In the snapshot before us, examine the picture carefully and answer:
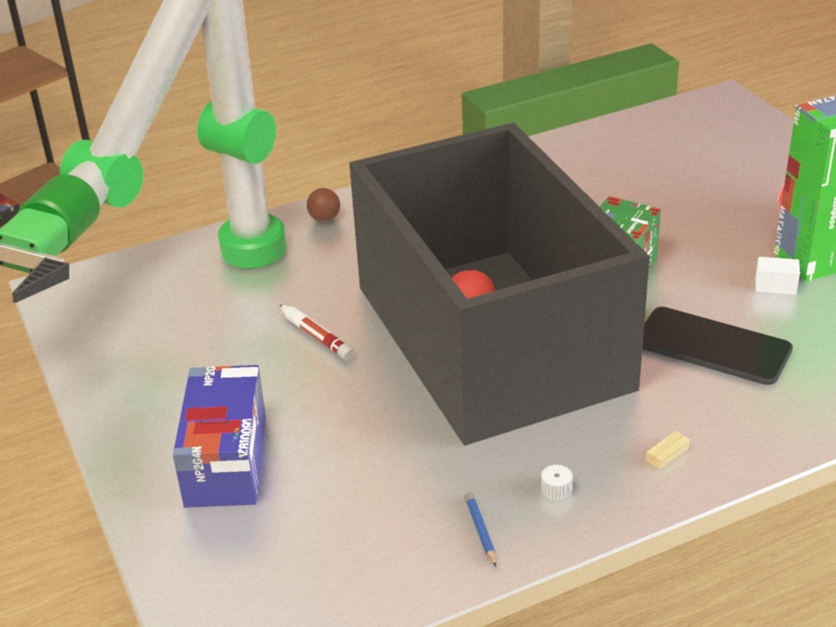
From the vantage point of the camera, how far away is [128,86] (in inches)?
54.75

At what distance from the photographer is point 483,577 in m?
1.153

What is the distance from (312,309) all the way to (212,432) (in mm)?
302

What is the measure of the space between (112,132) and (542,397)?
21.53 inches

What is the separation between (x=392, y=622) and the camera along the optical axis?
1.117m

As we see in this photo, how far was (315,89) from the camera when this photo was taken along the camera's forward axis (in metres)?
3.458

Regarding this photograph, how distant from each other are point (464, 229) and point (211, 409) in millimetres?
414

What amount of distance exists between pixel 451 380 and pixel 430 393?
0.284 ft

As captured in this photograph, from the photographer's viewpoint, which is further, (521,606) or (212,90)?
(212,90)

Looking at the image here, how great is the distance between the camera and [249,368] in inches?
50.89

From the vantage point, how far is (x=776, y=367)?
1.356 metres

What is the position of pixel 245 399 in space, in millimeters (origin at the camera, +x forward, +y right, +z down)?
(1255, -168, 84)

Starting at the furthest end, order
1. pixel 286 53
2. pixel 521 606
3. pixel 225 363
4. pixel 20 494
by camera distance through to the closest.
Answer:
pixel 286 53
pixel 20 494
pixel 225 363
pixel 521 606

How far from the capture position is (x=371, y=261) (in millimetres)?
1438

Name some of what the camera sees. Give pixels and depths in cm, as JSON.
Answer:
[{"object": "block", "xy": [777, 275], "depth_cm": 145.9}, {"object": "gear", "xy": [556, 482], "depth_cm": 122.0}]

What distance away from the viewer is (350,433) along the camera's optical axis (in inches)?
51.71

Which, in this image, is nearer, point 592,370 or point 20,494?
point 592,370

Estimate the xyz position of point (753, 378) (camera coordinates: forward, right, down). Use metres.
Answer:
(1.348, 0.351, 0.068)
